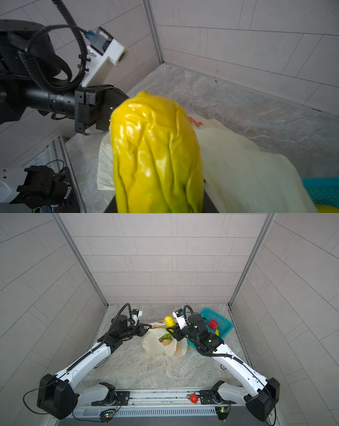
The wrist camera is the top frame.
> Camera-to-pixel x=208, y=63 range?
0.581 m
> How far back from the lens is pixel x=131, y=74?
0.755 m
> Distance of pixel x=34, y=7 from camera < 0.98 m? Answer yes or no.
yes
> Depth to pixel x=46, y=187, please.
0.338 m
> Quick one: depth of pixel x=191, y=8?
0.488 m
